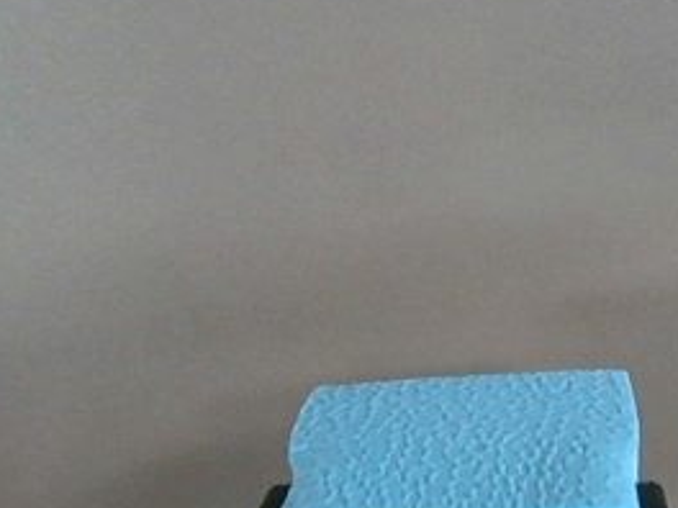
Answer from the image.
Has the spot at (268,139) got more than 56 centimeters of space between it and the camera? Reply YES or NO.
NO
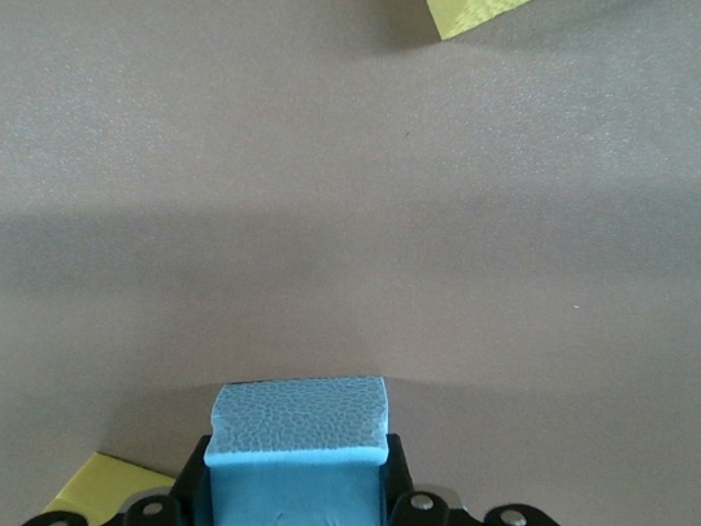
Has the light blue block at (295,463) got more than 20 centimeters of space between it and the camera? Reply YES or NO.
NO
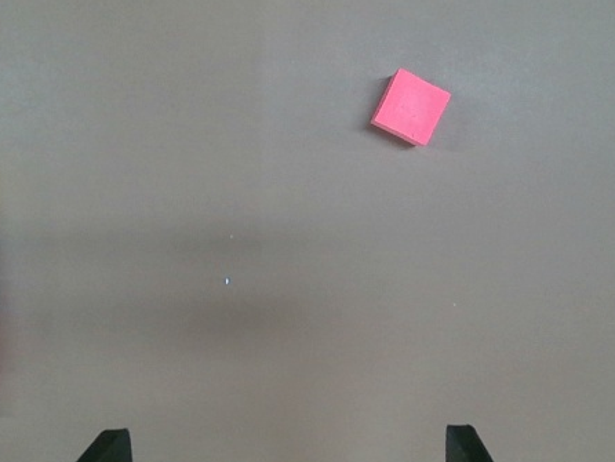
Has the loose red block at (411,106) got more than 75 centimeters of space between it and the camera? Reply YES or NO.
NO
